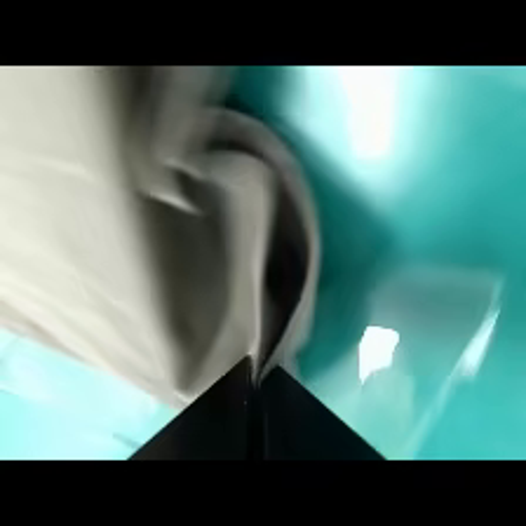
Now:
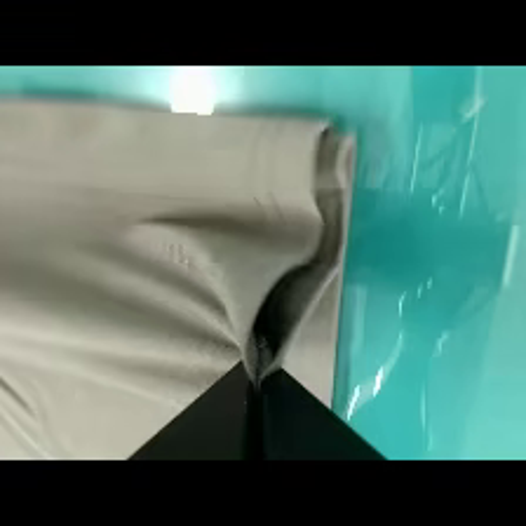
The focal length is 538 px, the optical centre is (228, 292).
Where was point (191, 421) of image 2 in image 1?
on the gripper
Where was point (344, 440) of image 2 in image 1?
on the gripper
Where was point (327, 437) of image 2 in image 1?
on the gripper
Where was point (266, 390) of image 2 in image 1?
on the gripper
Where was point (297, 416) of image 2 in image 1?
on the gripper
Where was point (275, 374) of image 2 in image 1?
on the gripper
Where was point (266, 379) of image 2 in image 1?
on the gripper
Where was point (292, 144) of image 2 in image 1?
out of view
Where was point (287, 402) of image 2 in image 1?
on the gripper
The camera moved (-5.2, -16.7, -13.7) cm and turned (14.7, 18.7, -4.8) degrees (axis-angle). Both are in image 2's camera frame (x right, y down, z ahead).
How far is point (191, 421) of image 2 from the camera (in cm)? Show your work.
Same point in image 1: it moves with the camera, so can't triangulate
Estimated depth ≈ 12.1 cm
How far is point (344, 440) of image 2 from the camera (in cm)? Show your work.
Same point in image 1: it moves with the camera, so can't triangulate
Estimated depth ≈ 11.0 cm
